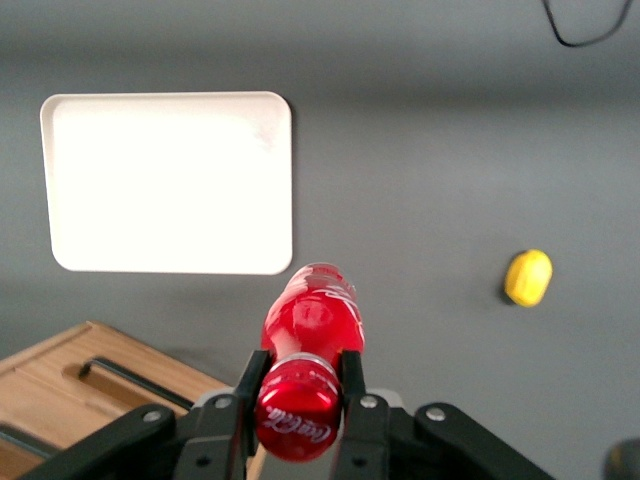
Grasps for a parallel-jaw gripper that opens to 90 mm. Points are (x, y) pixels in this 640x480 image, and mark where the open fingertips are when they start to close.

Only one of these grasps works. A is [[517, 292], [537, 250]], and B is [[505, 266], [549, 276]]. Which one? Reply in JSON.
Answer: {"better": "B", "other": "finger_hits_object"}

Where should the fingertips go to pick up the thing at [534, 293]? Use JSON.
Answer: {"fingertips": [[508, 300], [540, 249]]}

